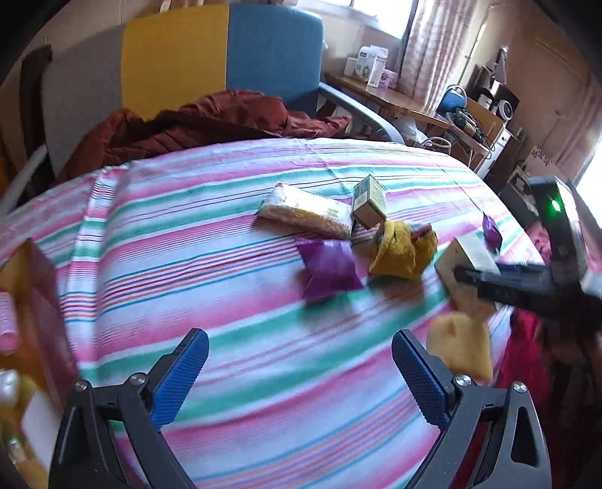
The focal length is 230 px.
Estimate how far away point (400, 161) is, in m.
0.402
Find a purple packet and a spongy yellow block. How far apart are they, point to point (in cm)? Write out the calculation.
Purple packet: pixel (329, 262), depth ≈ 19.1 cm
Spongy yellow block: pixel (456, 338), depth ≈ 15.9 cm
Offset in the image plane ≈ 12.9 cm
Depth offset = 19.1 - 15.9 = 3.2 cm
Total distance = √(offset in the image plane² + depth offset²) = √(12.9² + 3.2²) = 13.3 cm
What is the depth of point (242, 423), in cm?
12.9
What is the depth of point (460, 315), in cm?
17.4
